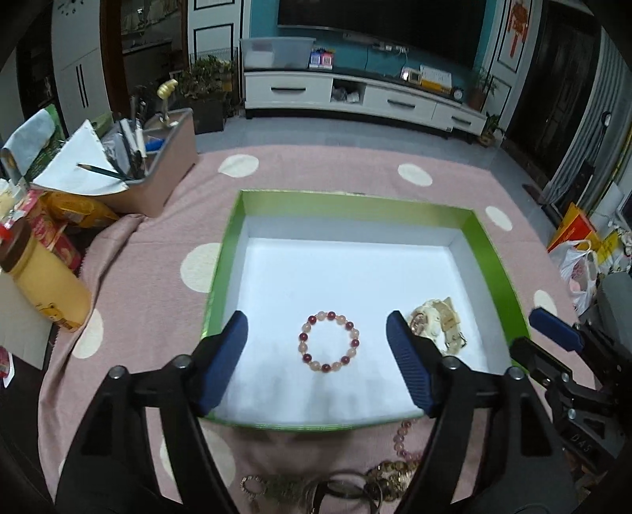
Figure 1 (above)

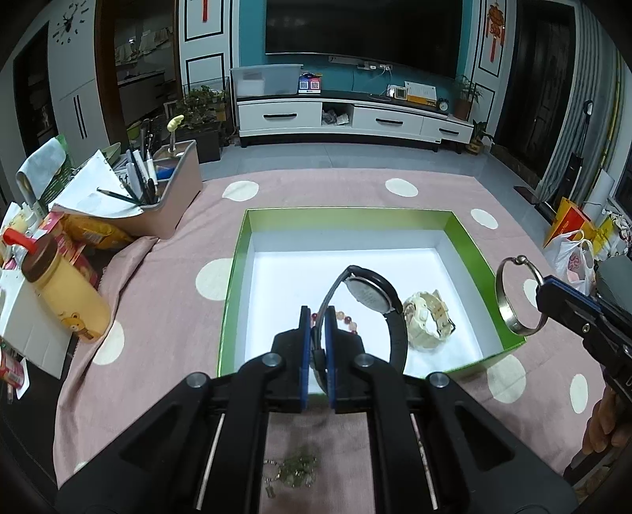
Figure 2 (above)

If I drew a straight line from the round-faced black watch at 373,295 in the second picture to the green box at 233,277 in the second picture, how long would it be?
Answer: Approximately 12.9 centimetres
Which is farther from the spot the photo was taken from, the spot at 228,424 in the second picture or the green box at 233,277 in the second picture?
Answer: The green box at 233,277 in the second picture
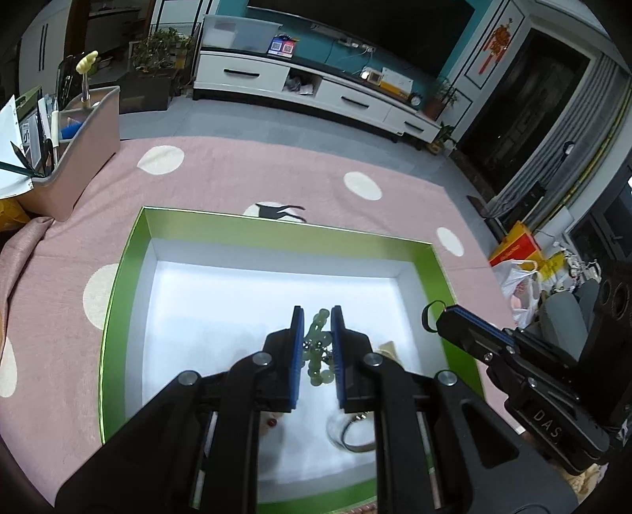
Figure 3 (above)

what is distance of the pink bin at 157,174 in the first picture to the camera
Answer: Approximately 27.4 centimetres
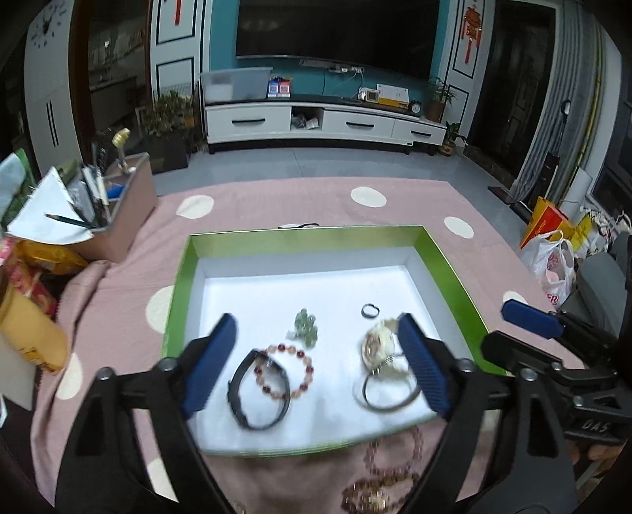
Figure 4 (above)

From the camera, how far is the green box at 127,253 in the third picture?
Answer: Approximately 12.4 centimetres
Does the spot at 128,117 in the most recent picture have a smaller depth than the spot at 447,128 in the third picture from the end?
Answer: Nope
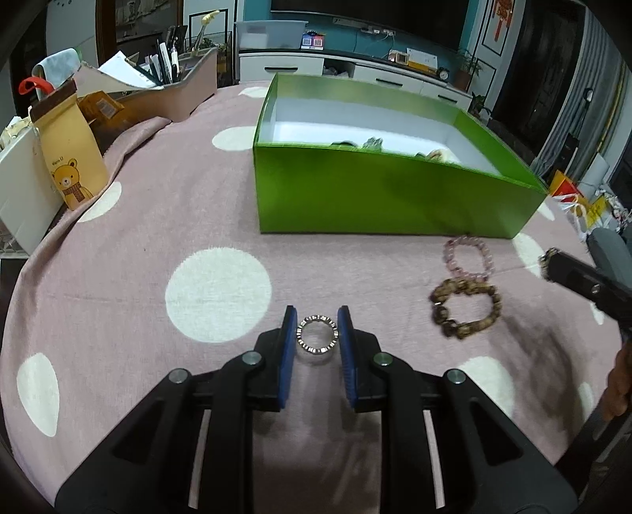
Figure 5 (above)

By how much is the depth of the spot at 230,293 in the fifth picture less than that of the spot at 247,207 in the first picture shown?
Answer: 10.0 centimetres
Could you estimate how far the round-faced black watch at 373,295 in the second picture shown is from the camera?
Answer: Approximately 14.0 centimetres
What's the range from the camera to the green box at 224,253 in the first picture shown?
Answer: Approximately 18.8 centimetres
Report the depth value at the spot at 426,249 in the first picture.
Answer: Approximately 30.0 centimetres
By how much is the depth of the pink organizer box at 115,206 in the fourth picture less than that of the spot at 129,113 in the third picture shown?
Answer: 73.2 centimetres
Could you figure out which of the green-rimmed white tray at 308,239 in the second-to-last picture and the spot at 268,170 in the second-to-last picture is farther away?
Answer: The spot at 268,170 in the second-to-last picture
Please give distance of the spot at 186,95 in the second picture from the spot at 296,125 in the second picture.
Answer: Approximately 95.8 centimetres
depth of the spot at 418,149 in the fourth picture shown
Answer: Approximately 206.5 centimetres
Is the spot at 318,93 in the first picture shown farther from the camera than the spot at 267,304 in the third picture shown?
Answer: Yep
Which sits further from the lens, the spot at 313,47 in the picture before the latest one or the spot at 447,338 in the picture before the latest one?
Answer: The spot at 313,47 in the picture before the latest one
